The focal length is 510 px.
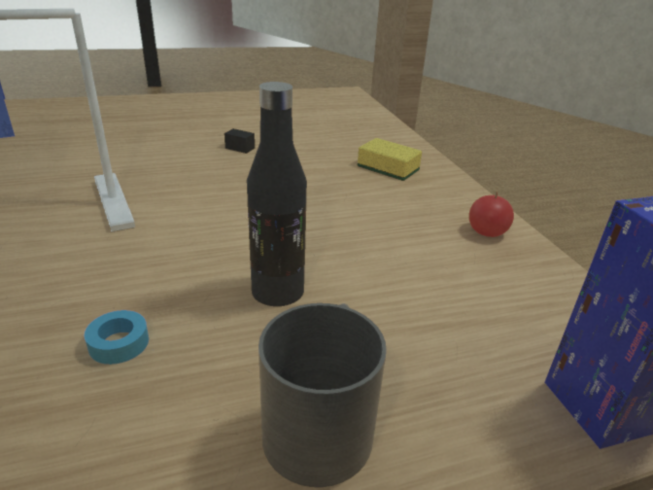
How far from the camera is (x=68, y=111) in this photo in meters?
1.050

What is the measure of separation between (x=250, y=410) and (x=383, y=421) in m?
0.115

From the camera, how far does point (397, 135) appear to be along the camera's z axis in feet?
3.358

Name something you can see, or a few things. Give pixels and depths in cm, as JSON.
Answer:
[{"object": "sponge", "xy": [389, 158], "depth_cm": 84.1}, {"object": "bottle", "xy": [277, 203], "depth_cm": 49.1}, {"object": "box", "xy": [651, 313], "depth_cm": 35.7}, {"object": "block", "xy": [239, 140], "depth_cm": 90.3}]

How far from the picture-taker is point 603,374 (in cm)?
40.7

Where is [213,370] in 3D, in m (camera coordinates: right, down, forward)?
(-0.106, 0.117, 0.479)

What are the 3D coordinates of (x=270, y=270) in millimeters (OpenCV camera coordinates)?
(-58, 27, 534)

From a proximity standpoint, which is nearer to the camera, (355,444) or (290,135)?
(355,444)

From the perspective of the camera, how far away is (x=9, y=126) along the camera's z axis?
2.032ft

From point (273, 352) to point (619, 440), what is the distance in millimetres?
300

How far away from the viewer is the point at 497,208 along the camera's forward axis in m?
0.671

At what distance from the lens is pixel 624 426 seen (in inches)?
16.20

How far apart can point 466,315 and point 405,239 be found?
0.162m

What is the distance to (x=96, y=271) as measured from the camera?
0.600m

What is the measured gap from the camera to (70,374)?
468mm

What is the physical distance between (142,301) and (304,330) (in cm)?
23.2
